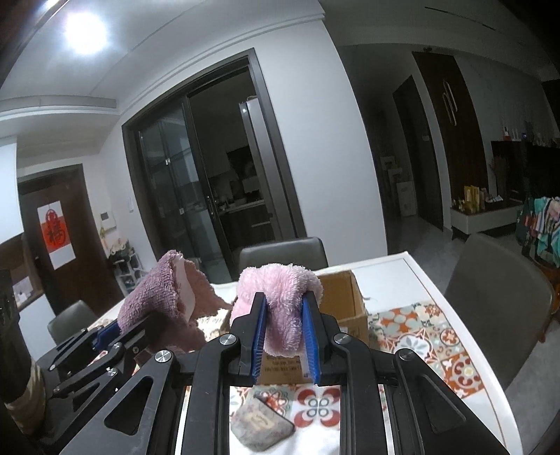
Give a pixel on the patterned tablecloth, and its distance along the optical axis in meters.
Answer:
(420, 336), 0.346 meters

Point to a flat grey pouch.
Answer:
(260, 429)

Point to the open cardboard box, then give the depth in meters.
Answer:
[345, 300], 0.422 meters

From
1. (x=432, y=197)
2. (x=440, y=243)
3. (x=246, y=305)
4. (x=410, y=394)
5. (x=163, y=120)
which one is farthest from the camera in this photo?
(x=432, y=197)

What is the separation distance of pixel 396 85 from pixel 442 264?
8.753 feet

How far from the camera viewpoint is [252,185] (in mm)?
3819

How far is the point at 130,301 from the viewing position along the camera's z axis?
0.13 metres

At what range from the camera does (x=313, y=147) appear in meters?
1.39

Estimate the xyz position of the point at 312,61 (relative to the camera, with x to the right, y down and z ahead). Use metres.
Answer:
(0.209, -1.304, 1.157)

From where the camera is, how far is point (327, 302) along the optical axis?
1.405 ft

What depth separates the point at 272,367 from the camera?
325 mm

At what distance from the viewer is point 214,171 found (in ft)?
12.21

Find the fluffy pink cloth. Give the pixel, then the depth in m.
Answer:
(280, 308), 0.109 m

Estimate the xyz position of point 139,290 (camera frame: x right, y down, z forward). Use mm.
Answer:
(-109, 37, 135)

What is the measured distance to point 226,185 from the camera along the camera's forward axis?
12.728 feet

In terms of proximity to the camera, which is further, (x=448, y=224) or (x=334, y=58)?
(x=448, y=224)

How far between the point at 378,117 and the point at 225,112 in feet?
8.40

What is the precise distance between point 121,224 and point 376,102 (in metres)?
4.17

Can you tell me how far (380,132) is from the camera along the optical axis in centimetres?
312.8

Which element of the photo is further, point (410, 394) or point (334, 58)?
point (334, 58)

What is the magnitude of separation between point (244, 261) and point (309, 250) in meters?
0.28
